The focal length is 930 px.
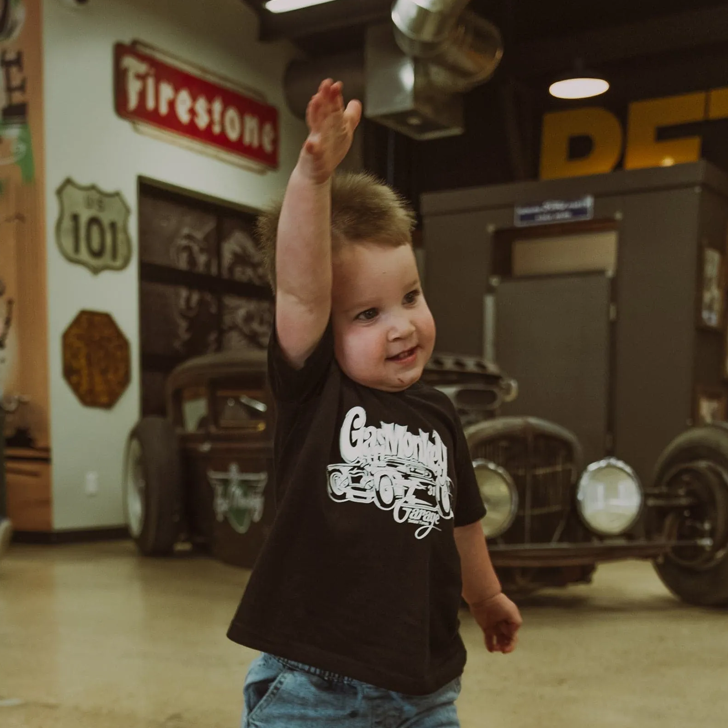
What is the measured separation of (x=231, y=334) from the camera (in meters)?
8.15

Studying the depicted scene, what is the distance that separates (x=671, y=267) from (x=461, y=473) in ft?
17.1

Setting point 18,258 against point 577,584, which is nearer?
point 577,584

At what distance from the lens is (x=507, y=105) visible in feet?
29.8

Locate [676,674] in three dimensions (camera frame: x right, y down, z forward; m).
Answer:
(0.92, 0.92, 2.75)

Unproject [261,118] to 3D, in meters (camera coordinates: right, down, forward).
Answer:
(-0.90, -2.15, 8.19)

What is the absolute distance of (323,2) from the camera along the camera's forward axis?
7237mm

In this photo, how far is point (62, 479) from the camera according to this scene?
642 centimetres

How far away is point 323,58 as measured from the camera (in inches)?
323

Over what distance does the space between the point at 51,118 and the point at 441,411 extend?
5855mm

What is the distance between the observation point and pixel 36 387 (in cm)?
641

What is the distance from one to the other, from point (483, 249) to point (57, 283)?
3.02 metres

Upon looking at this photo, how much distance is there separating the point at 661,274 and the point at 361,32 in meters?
3.87

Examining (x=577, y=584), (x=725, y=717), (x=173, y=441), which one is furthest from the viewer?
(x=173, y=441)

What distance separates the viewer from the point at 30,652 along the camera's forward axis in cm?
299

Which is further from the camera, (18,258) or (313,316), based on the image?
(18,258)

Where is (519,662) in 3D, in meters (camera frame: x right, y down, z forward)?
(0.48, 0.92, 2.88)

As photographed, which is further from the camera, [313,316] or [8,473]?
[8,473]

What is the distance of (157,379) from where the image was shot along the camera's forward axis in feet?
24.1

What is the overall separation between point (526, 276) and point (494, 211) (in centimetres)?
60

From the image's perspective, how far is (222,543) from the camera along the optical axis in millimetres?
5241

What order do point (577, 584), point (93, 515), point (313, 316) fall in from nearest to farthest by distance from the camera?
point (313, 316) < point (577, 584) < point (93, 515)

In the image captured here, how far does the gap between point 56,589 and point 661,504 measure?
2.74m
